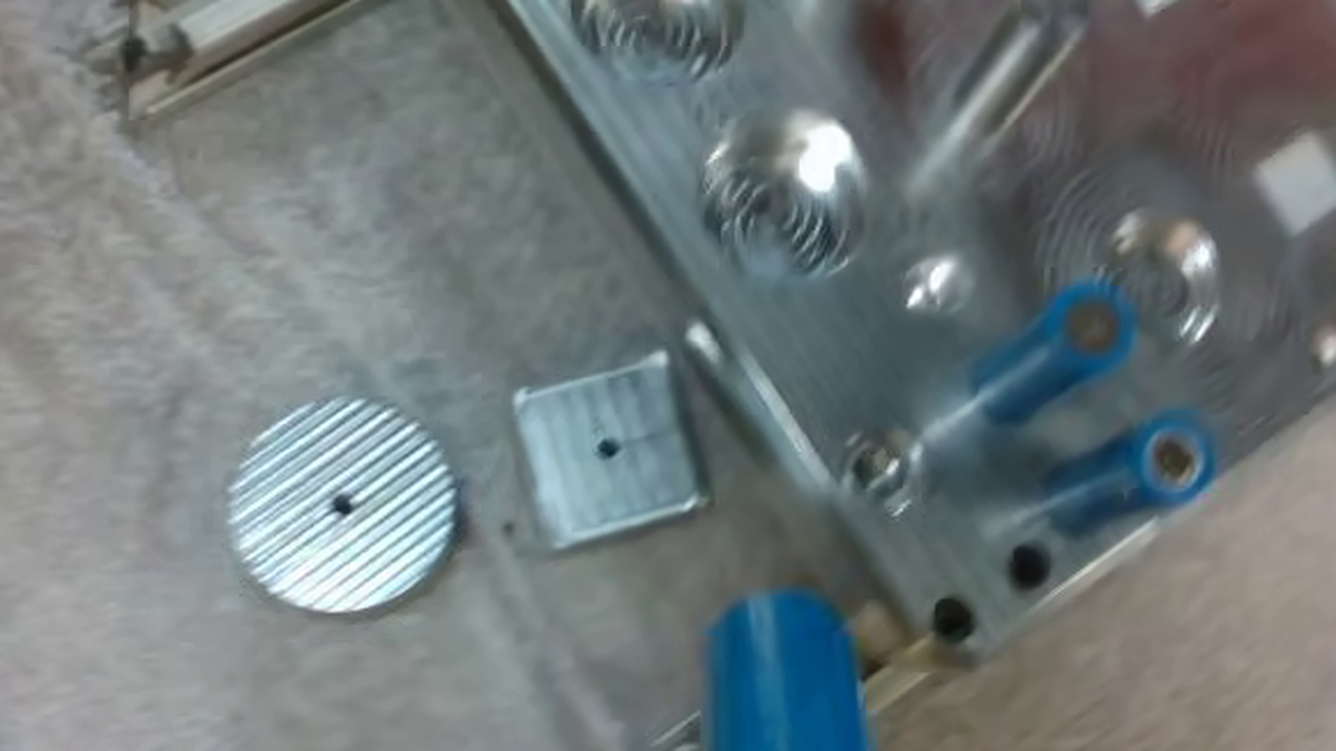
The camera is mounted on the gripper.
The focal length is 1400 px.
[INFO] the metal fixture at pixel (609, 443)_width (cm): 4.0
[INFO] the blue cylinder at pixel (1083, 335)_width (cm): 1.6
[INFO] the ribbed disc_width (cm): 5.0
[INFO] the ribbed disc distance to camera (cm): 32.6
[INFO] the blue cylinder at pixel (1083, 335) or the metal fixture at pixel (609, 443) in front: blue cylinder
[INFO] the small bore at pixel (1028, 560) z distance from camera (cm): 32.3
